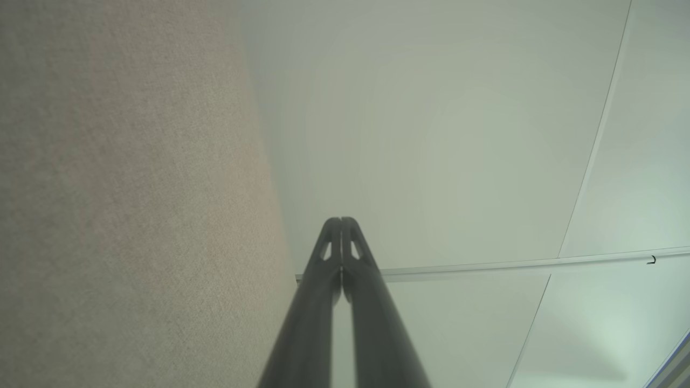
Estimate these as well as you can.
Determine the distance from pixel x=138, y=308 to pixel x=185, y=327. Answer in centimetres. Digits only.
5.0
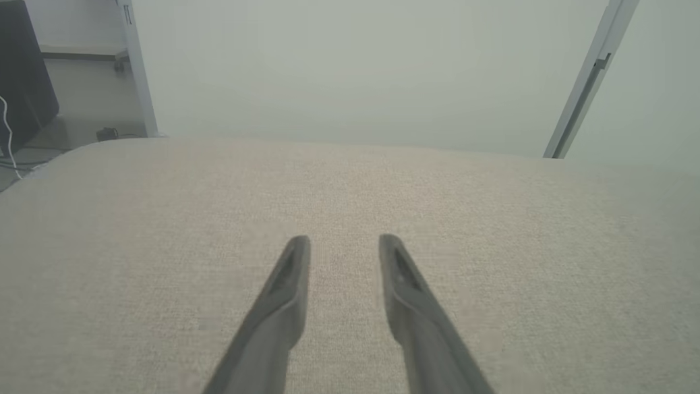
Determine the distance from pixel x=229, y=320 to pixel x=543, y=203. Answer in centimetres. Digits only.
35.2
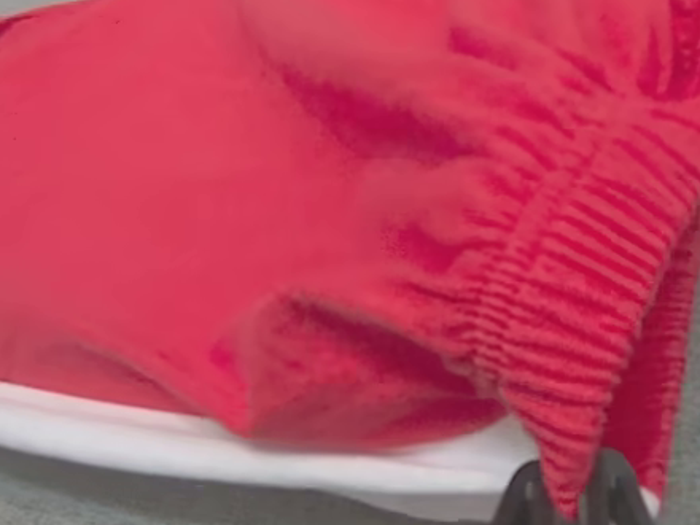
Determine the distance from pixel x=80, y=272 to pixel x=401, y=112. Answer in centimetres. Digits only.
8.4
